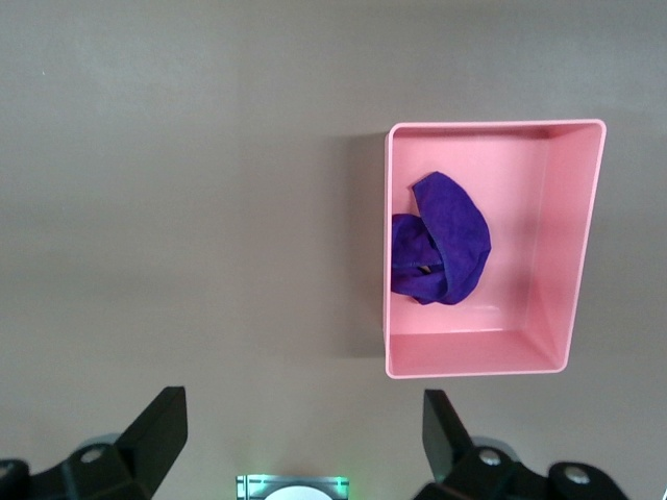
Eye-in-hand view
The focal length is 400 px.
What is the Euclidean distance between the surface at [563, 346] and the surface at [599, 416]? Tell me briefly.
25.6 cm or so.
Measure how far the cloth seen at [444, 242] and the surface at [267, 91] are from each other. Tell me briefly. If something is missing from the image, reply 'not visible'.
Straight line: 30.1 cm.
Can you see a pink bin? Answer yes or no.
yes
